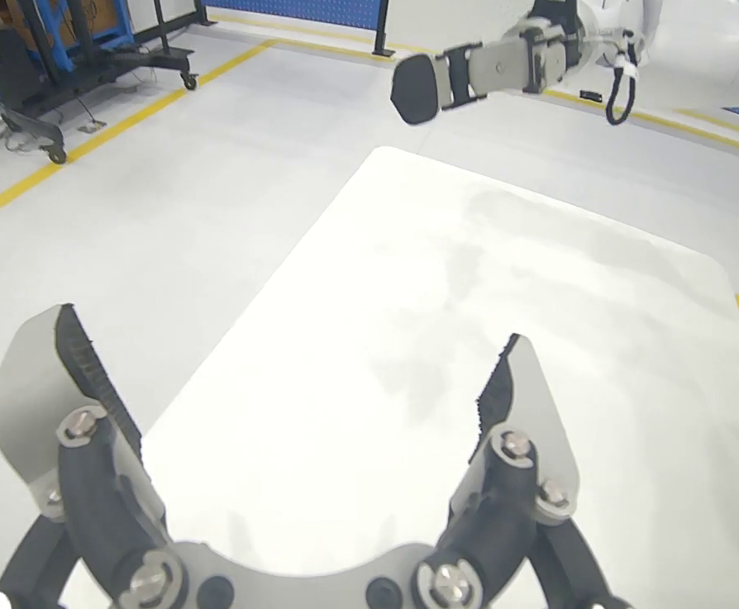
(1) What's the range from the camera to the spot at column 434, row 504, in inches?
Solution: About 13.5 inches
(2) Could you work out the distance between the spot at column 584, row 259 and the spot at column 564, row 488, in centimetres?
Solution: About 60.4 centimetres
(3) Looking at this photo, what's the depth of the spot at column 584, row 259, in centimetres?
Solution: About 62.0 centimetres
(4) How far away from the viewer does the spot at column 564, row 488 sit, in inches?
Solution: About 3.5 inches
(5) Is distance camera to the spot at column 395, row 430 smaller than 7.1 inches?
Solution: Nope
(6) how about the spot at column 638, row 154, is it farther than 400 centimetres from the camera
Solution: Nope
